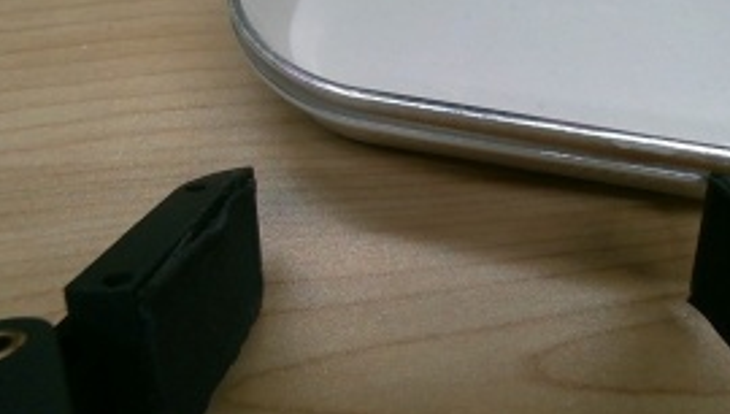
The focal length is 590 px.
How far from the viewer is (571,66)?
121 mm

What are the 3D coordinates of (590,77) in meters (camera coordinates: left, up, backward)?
(-0.048, 0.028, -0.120)

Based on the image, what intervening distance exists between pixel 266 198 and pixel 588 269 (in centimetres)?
6.2

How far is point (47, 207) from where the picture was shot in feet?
0.377

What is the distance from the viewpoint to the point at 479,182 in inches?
4.50

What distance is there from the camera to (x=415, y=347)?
0.101 m

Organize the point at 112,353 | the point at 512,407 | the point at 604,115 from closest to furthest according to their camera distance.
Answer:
the point at 112,353
the point at 512,407
the point at 604,115

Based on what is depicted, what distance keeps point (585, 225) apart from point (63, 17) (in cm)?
12.2

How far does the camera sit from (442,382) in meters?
0.098

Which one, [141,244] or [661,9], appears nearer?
[141,244]

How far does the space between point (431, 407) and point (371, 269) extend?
0.084 ft

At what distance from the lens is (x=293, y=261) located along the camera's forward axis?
10.8 cm

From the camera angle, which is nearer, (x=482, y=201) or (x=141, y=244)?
(x=141, y=244)

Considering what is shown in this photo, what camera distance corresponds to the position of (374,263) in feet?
0.353

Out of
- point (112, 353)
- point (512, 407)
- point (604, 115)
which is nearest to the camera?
point (112, 353)

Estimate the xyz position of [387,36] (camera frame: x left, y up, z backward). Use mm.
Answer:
(-5, 37, -126)

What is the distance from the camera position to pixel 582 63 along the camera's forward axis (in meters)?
0.121

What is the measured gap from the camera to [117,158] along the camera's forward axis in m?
0.119

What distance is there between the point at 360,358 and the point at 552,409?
0.107 ft

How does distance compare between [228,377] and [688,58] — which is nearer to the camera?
[228,377]

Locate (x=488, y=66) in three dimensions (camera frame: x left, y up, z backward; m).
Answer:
(-0.026, 0.030, -0.122)

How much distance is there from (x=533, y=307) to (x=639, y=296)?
0.065ft
